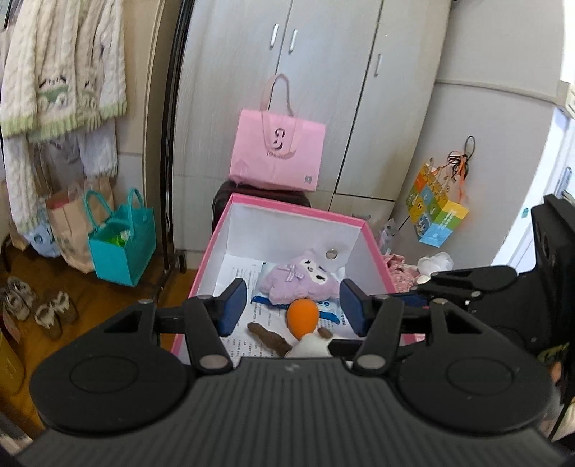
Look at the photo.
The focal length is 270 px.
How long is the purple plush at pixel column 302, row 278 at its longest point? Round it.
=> Around 10 cm long.
